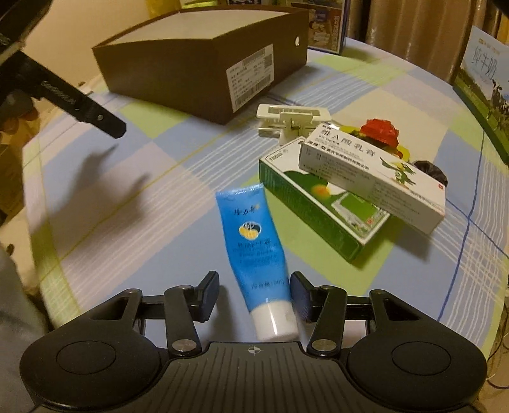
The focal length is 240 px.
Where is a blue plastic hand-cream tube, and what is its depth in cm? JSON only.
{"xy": [253, 246], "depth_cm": 15.0}
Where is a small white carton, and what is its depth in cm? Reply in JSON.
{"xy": [334, 155], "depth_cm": 16.4}
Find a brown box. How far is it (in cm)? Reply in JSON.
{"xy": [202, 62], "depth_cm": 21.2}
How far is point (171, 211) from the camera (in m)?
0.21
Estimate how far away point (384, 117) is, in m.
0.28
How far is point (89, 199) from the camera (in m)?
0.22
